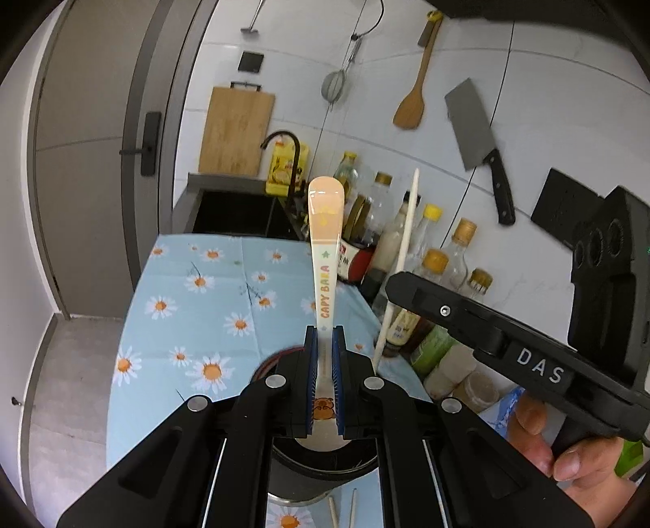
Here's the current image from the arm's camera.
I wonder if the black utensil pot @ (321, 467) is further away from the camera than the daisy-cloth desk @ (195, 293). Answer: No.
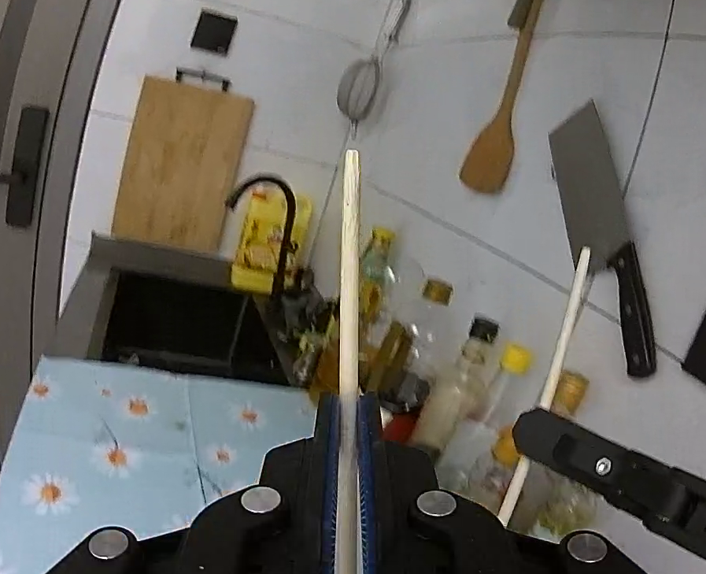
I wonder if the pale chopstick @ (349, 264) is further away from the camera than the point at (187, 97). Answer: No.
